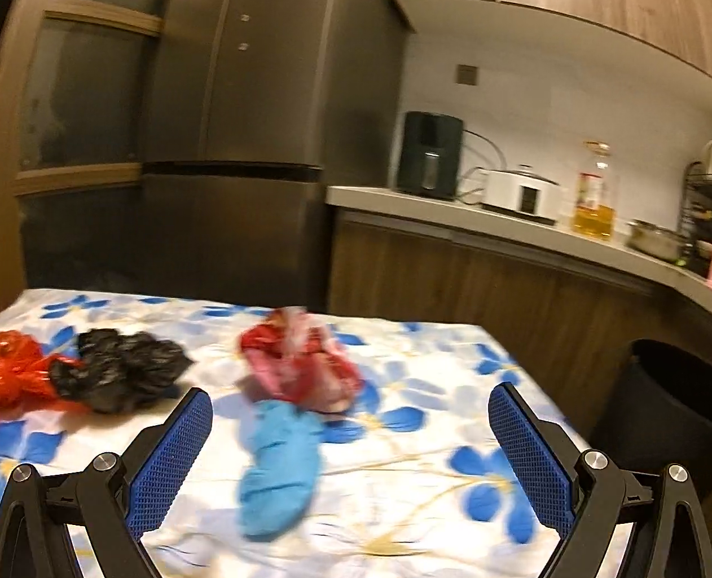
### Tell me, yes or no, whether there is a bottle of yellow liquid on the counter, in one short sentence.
Yes, a clear bottle holding yellow liquid stands on the counter.

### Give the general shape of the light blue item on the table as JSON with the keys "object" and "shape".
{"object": "light blue item", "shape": "elongated with rounded ends"}

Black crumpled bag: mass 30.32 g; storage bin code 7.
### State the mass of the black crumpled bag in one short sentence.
The black crumpled bag has a mass of 30.32 g.

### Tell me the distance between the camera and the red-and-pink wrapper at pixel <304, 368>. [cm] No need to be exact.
24 cm

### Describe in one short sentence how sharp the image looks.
The image is somewhat soft and blurry, especially around the items on the table.

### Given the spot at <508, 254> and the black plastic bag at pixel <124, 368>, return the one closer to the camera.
the black plastic bag at pixel <124, 368>

